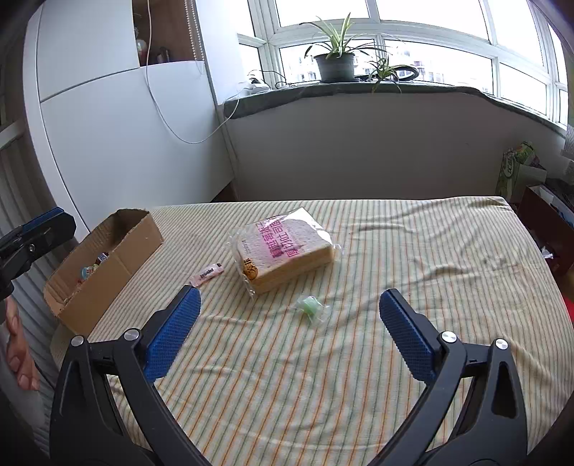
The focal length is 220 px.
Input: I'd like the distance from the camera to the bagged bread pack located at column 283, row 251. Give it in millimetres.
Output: 243 millimetres
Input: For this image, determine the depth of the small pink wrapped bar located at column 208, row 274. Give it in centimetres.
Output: 27.2 centimetres
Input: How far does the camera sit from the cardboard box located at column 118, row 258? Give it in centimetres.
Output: 26.5 centimetres
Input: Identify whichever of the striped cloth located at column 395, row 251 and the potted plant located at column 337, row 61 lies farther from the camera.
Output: the potted plant
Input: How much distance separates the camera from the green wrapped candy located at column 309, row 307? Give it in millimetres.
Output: 205 millimetres
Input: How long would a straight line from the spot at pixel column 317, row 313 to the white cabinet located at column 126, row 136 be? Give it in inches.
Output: 22.1 inches
